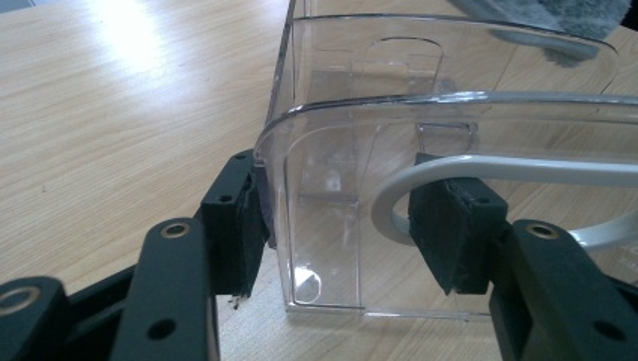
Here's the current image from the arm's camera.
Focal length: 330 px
[request] Depth estimate for the pale grey metal loop handle near [482, 169], please. Answer in cm.
[reply] 8.6 cm
[request] Guess how far point [546, 327] is from the lens. Answer in cm.
[reply] 5.4 cm
[request] Answer this for the image: point [2, 167] closer to the camera than point [35, 69]?
[reply] Yes
[request] I want to know how far point [140, 14] is from the pale grey metal loop handle near [482, 169]. Answer in cm.
[reply] 42.6 cm
[request] What depth does the camera see point [85, 241] at (cm)?
[reply] 19.9 cm
